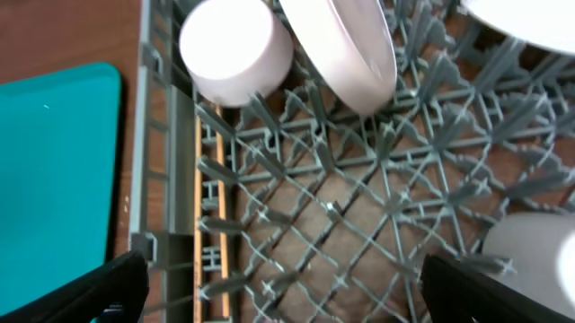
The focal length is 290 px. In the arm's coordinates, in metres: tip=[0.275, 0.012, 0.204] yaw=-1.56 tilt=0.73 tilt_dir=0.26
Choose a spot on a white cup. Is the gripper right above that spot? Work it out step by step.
White cup: at (530, 256)
Spot straight below the gripper: (330, 250)
Gap right in the picture ≈ 0.131 m
Gap up in the picture ≈ 0.001 m
Picture right, in the arm's axes = (cos(yaw), sin(yaw)) = (cos(-1.56), sin(-1.56)) = (0.011, -1.000)
Picture up, in the arm's axes = (-sin(yaw), cos(yaw)) = (1.000, 0.011)
Move = gap right × picture right + gap up × picture up = 0.131 × (0.011, -1.000) + 0.001 × (1.000, 0.011) = (0.002, -0.131) m
New position = tip + move = (0.275, 0.012) + (0.002, -0.131) = (0.277, -0.119) m
Length of the move = √(0.002² + (-0.131)²) = 0.131 m
Lined up (within 0.02 m)? 0.131 ≥ 0.02, so no
